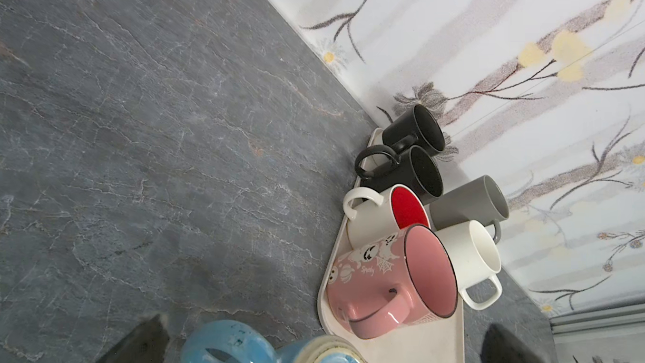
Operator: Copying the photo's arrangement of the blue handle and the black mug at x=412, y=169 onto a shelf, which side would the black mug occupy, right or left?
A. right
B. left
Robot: A
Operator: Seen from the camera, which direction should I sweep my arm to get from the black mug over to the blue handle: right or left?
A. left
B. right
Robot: A
